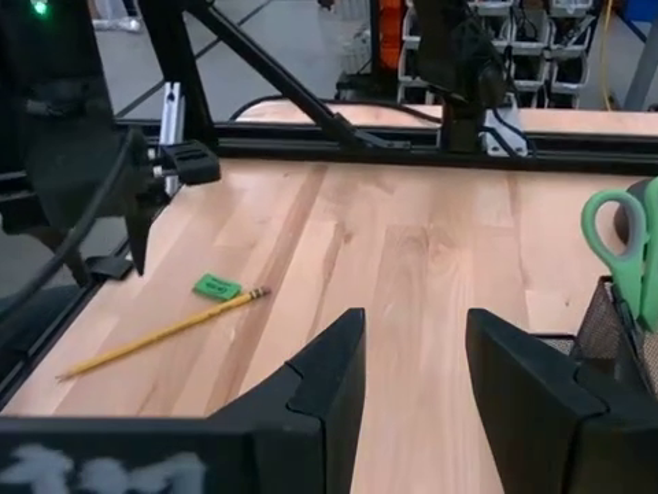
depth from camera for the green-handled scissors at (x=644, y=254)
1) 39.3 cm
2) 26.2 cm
2
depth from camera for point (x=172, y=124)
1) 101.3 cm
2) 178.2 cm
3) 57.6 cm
3
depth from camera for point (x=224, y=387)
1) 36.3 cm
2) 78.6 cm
1
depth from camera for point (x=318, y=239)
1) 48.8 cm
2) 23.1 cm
1
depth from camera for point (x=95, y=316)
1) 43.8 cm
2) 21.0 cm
1
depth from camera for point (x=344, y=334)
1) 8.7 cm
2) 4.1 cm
1
